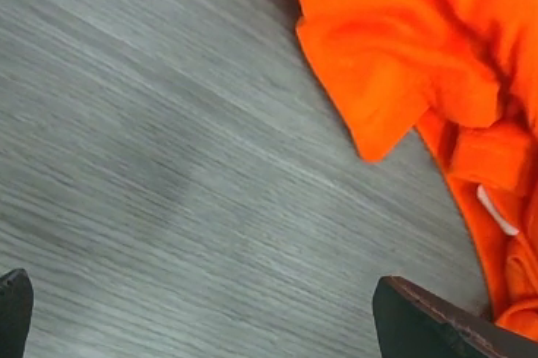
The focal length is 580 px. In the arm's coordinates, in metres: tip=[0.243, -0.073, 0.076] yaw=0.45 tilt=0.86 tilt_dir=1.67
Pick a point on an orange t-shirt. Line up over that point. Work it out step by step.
Orange t-shirt: pixel (493, 6)
Where the gripper would land: (145, 255)
Gap right in the picture: about 0.119 m
Gap up in the picture: about 0.090 m
Picture right, in the arm's axes = (cos(yaw), sin(yaw)) = (cos(0.45), sin(0.45)) = (0.900, 0.435)
Picture up, in the arm's axes = (-sin(yaw), cos(yaw)) = (-0.435, 0.900)
Move = gap right * picture right + gap up * picture up = 0.119 * (0.900, 0.435) + 0.090 * (-0.435, 0.900) = (0.068, 0.133) m
New position = tip + move = (0.243, -0.073) + (0.068, 0.133) = (0.311, 0.060) m
Distance to move = sqrt(0.068^2 + 0.133^2) = 0.149 m
Lined up already (within 0.02 m)? 0.149 >= 0.02, so no
